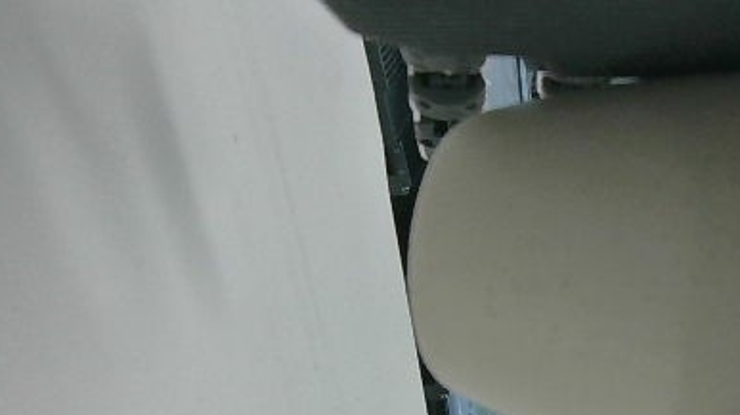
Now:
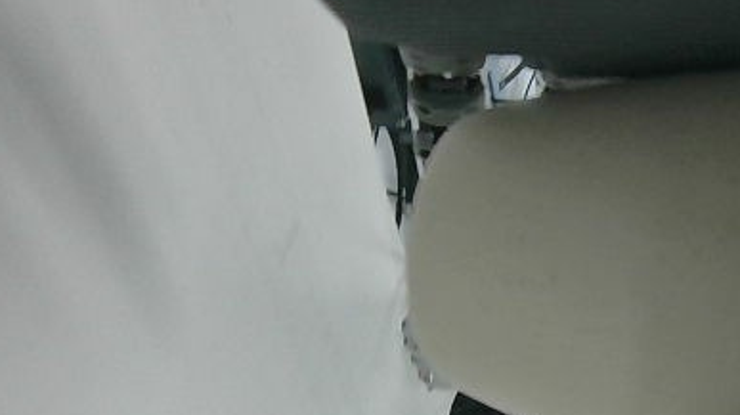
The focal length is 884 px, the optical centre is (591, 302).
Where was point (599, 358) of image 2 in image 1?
moved
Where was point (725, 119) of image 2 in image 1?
moved
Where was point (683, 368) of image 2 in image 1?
moved
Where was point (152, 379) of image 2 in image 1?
out of view
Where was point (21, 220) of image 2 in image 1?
out of view
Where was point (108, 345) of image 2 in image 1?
out of view
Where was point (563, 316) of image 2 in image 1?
moved
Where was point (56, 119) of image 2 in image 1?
out of view
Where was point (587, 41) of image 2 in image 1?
on the gripper
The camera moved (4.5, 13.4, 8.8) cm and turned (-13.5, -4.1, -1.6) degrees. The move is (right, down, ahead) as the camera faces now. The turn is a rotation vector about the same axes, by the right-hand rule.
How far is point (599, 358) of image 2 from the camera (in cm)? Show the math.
In image 1: it moved, so can't triangulate
Depth by eye: about 11.4 cm
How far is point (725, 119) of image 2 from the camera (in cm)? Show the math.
In image 1: it moved, so can't triangulate
Depth by eye: about 10.6 cm
